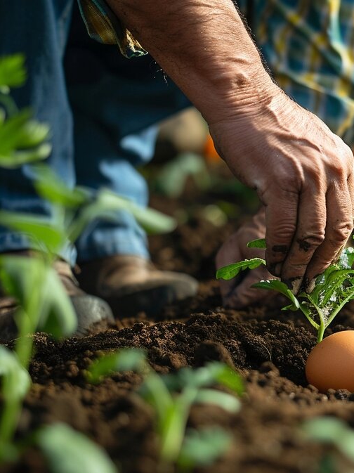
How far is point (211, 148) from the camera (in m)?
1.918
